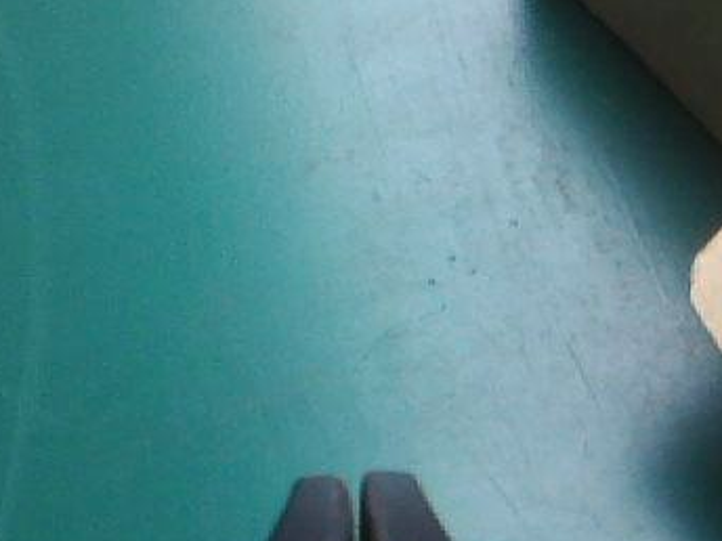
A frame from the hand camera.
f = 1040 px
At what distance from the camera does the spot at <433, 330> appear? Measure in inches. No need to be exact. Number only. 16
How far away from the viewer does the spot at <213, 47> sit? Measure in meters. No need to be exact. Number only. 0.48
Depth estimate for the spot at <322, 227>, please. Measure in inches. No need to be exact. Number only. 17
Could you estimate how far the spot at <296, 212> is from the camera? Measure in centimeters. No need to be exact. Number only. 43
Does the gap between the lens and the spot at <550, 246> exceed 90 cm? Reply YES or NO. NO
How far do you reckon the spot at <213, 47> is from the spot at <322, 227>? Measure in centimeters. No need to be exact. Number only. 11
